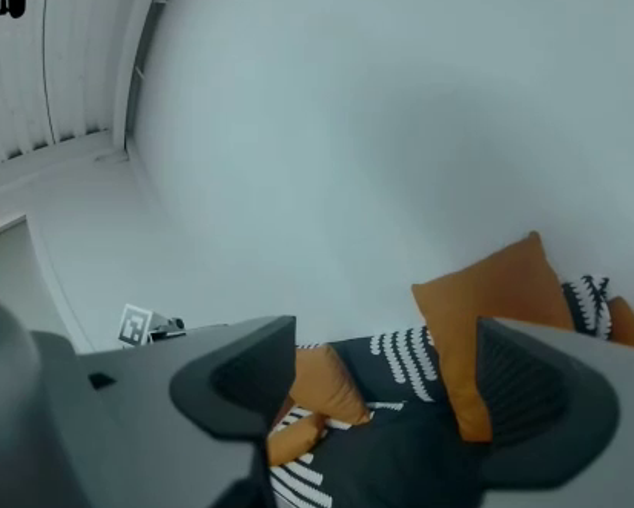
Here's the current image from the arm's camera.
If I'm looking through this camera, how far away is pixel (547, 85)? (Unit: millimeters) Roughly 223 mm
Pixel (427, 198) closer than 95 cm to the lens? Yes
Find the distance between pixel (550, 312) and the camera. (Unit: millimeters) Roughly 332 mm
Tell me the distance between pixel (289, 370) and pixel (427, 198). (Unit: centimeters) Roughly 53.4 cm
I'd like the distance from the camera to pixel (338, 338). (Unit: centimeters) Roughly 105.8 cm
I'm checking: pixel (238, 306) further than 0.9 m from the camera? Yes
